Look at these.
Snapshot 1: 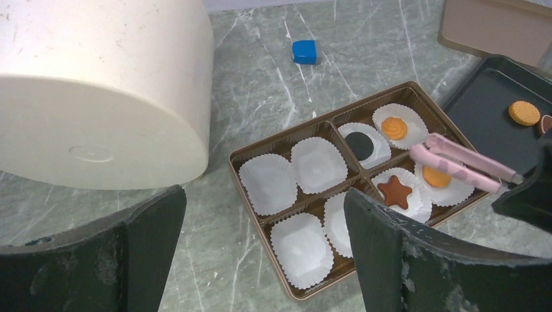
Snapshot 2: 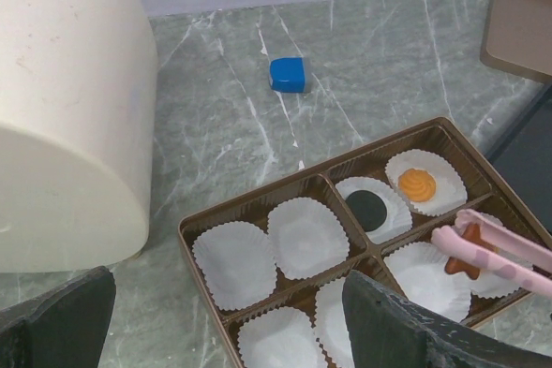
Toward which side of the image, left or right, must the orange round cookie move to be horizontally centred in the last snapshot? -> left
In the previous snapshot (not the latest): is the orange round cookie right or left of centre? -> right
